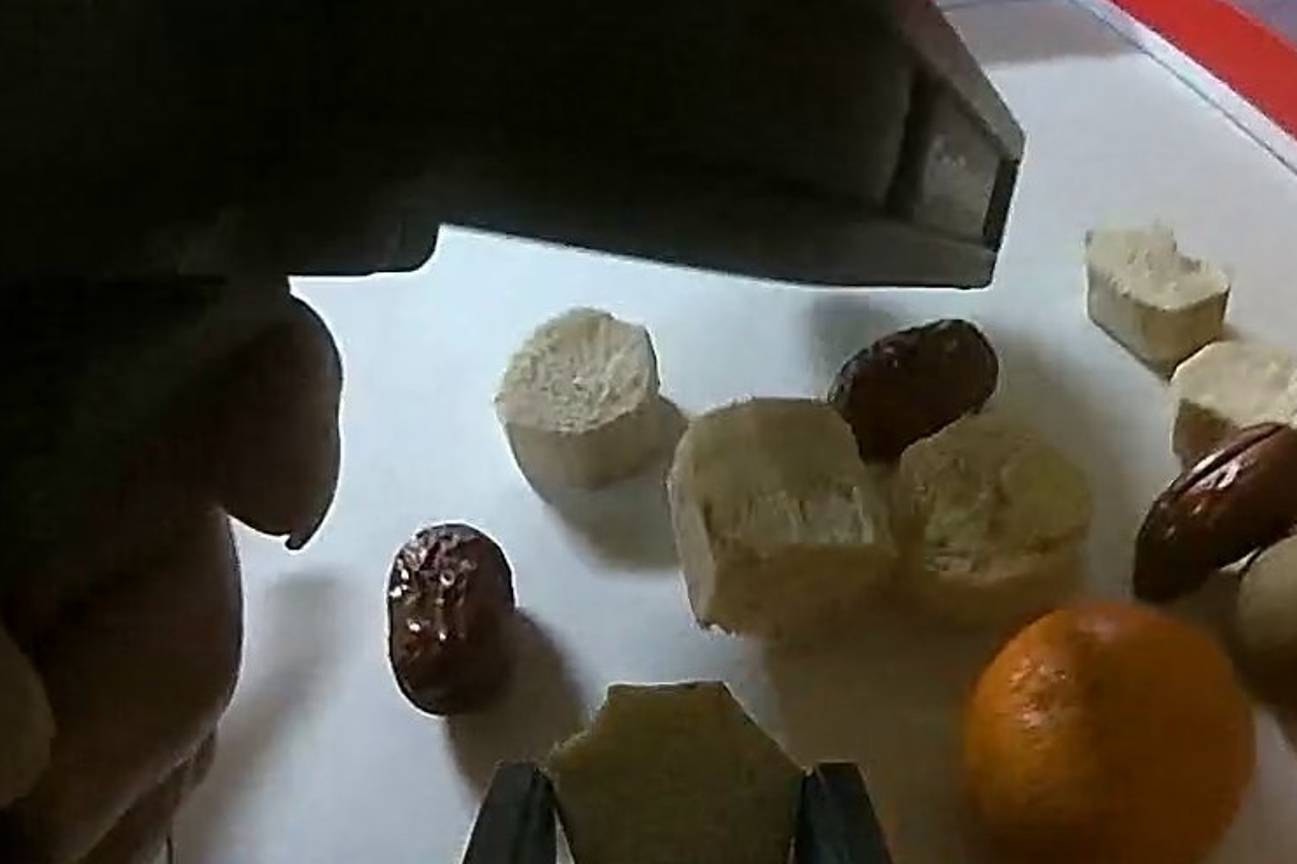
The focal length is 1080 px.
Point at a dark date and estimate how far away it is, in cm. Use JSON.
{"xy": [451, 618], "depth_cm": 14.5}
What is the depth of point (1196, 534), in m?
0.135
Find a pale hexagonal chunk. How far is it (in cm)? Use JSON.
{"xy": [674, 798], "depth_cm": 11.8}
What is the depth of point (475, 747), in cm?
14.9
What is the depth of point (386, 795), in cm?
14.7
